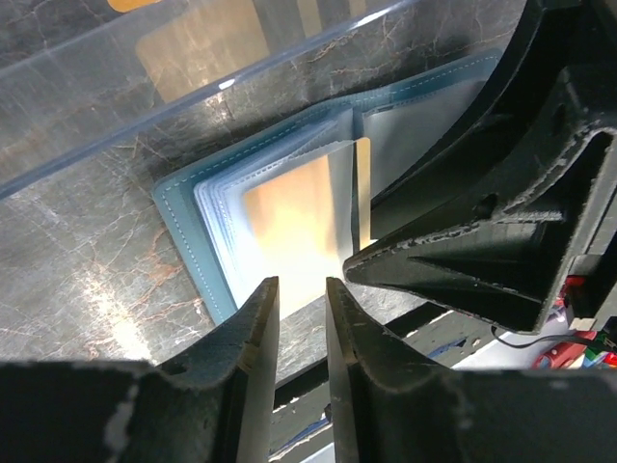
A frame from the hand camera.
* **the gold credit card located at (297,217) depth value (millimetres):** 186
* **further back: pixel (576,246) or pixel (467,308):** pixel (467,308)
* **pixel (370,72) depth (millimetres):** 167
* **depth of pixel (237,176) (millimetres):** 158
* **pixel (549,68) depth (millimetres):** 132
